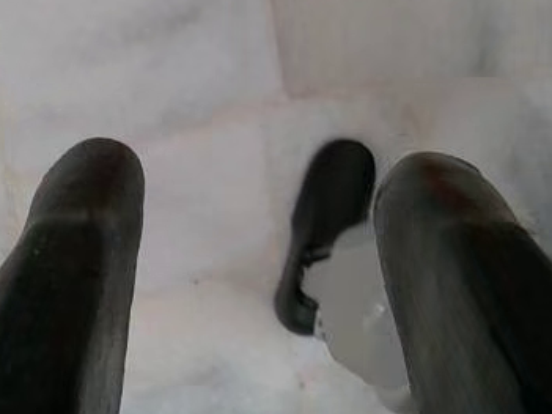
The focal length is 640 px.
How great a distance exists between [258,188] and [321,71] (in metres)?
0.133

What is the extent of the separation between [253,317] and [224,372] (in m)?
0.064

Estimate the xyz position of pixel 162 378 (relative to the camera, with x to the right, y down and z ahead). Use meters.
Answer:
(-0.116, 0.175, 0.661)

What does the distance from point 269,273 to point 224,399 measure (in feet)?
0.450

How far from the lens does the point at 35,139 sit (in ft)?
2.059

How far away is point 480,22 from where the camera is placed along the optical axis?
2.161 feet

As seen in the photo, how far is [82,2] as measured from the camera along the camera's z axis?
0.618 m

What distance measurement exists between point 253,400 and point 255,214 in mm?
190

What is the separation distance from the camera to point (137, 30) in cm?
62.6

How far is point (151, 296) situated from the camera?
25.68 inches

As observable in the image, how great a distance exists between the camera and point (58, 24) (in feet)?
2.028

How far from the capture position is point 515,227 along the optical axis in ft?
0.298

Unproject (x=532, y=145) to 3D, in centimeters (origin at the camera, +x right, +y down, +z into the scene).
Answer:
(25.9, -6.3, 67.5)

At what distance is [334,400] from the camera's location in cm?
67.8

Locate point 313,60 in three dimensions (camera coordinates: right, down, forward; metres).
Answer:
(0.037, -0.147, 0.644)

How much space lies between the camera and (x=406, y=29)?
0.651 m

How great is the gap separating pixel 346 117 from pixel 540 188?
0.211m

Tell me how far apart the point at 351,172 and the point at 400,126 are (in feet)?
0.244
